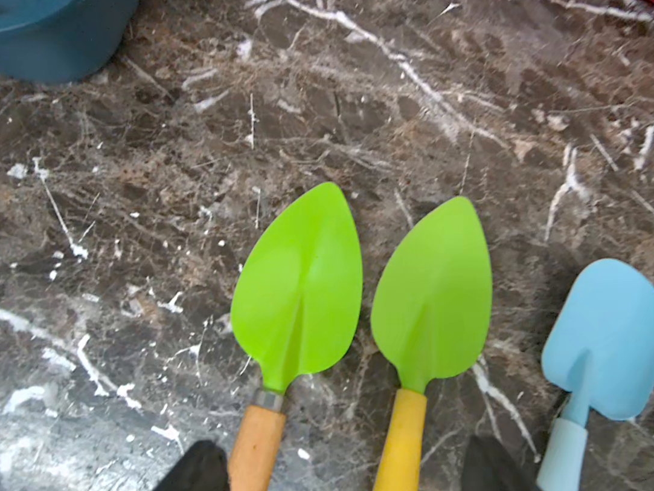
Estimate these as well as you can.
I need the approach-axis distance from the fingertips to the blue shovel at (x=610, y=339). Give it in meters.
Roughly 0.132 meters ahead of the tips.

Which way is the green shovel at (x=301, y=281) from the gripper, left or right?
Left, that's it.

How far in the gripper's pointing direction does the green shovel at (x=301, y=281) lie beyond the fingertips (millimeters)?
Roughly 136 millimeters ahead of the tips.

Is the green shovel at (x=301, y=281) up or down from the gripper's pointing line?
It's down in the gripper's frame.

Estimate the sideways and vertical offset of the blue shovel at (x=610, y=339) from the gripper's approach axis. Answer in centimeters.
You'd move 16.0 centimeters right and 7.9 centimeters down.

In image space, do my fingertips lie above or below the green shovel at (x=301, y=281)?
The fingertips appear below the green shovel at (x=301, y=281) in the frame.

